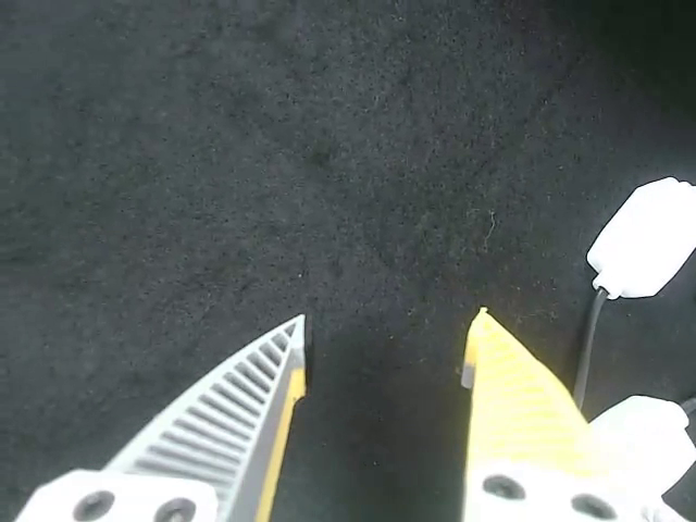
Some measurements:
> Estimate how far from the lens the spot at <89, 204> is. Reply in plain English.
From where the picture was taken, the spot at <89, 204> is about 17.0 cm away.
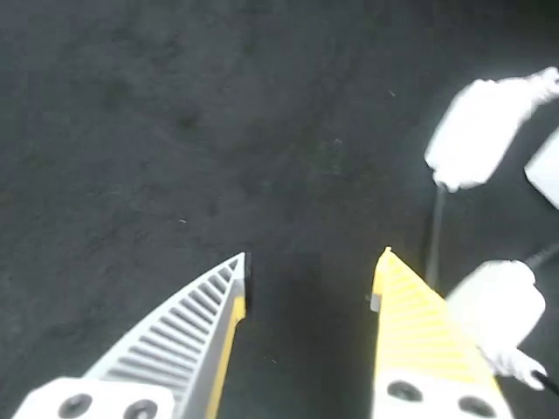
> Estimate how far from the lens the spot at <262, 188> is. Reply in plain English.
From where the picture was taken, the spot at <262, 188> is about 18.7 cm away.
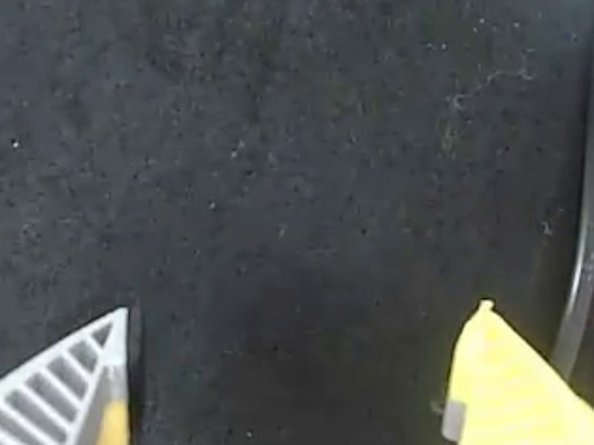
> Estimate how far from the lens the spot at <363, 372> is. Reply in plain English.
From where the picture was taken, the spot at <363, 372> is about 17.8 cm away.
